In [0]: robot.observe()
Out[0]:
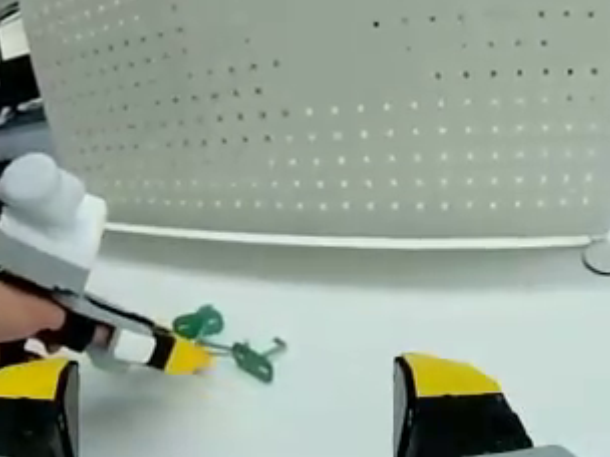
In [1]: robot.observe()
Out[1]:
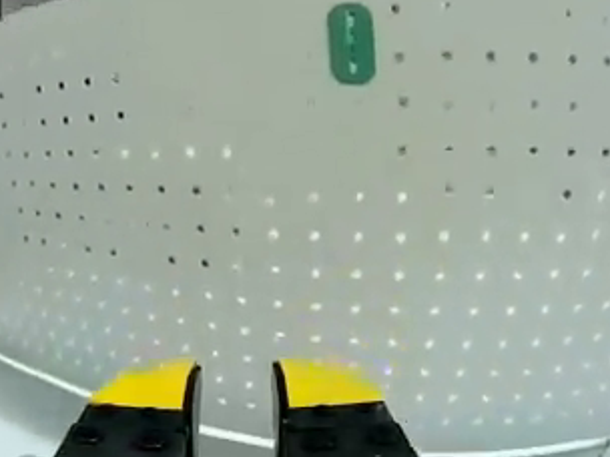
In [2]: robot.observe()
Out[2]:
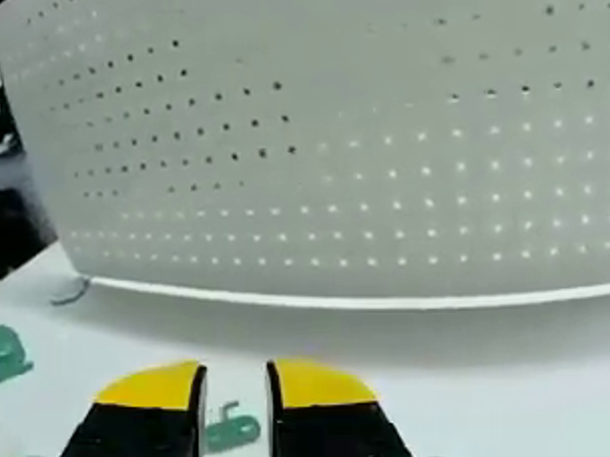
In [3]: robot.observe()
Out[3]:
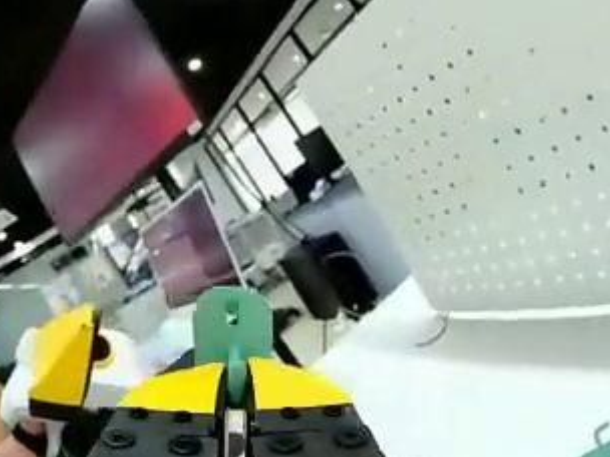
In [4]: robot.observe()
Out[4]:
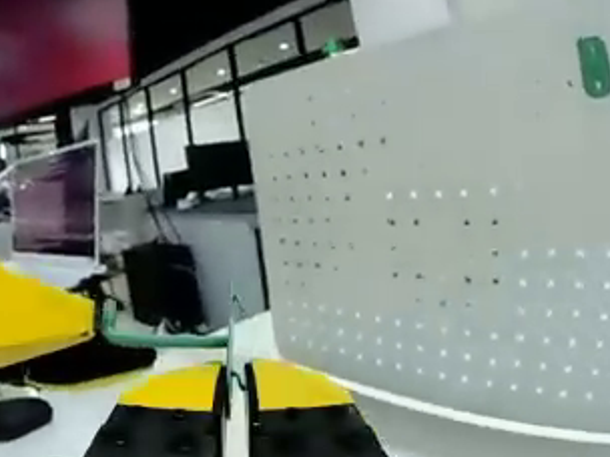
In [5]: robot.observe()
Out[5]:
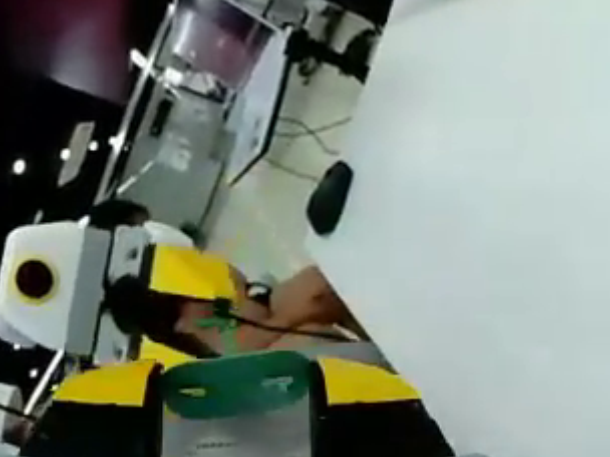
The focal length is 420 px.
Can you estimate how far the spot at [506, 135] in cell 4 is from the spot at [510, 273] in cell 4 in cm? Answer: 11.3 cm
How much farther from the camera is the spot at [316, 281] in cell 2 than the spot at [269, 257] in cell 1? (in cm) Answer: 11.4 cm
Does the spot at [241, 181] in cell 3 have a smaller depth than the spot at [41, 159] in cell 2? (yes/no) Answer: no
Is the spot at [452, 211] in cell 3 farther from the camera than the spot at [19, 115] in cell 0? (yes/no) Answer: no
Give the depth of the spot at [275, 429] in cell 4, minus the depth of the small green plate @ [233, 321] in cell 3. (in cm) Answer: -5.5 cm
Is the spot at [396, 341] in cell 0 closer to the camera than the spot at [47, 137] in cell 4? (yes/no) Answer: yes
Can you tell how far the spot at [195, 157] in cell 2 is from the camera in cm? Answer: 35.6 cm
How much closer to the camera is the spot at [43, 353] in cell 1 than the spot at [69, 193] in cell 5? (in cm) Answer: 427.0 cm
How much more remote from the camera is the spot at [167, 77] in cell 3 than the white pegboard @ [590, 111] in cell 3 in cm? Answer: 36.7 cm
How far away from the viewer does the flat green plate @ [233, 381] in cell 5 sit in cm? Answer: 11.7 cm
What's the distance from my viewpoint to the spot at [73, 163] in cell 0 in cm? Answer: 54.4 cm
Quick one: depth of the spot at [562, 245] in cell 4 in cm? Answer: 29.3 cm
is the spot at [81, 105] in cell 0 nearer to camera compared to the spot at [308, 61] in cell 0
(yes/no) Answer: no
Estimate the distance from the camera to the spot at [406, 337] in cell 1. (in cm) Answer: 27.1 cm
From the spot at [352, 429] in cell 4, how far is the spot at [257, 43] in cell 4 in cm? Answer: 465.1 cm
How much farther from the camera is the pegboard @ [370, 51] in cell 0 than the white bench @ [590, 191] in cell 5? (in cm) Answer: 16.0 cm
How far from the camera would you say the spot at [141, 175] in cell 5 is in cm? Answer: 521.5 cm
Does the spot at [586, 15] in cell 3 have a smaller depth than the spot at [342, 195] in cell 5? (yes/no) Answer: yes
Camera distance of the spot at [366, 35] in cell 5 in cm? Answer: 310.9 cm
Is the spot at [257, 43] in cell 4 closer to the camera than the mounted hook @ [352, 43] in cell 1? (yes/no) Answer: no
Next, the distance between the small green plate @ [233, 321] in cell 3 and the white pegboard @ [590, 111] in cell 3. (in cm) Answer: 29.3 cm
